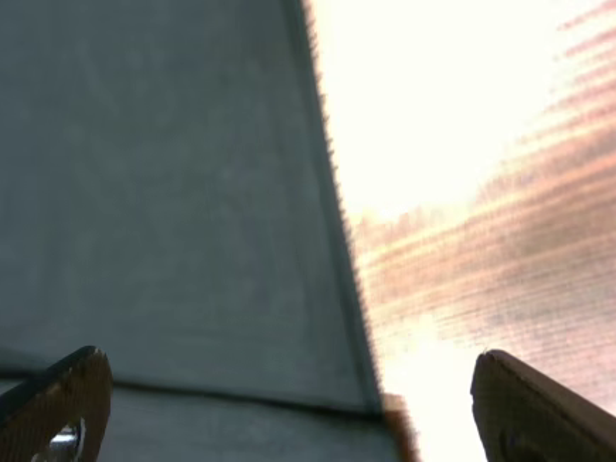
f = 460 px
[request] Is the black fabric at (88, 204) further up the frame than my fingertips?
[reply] yes
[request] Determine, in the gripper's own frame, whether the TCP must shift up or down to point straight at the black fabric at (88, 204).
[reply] down
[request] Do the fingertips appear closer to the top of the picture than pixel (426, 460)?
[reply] yes
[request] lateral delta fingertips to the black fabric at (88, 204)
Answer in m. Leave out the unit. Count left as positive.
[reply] +0.111
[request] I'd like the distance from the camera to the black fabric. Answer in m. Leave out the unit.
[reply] 0.250
